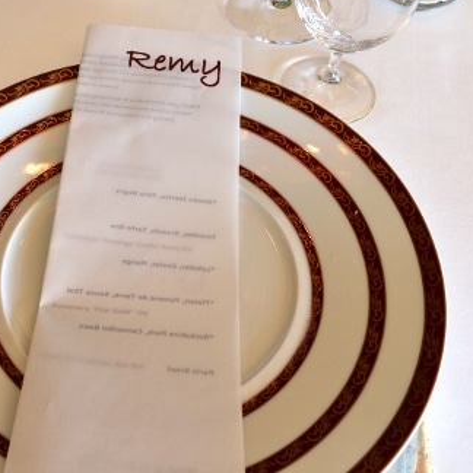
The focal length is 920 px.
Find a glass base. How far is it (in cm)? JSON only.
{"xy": [332, 94], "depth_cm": 63.7}
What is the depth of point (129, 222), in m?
0.554
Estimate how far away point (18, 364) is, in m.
0.506
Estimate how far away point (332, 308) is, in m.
0.516
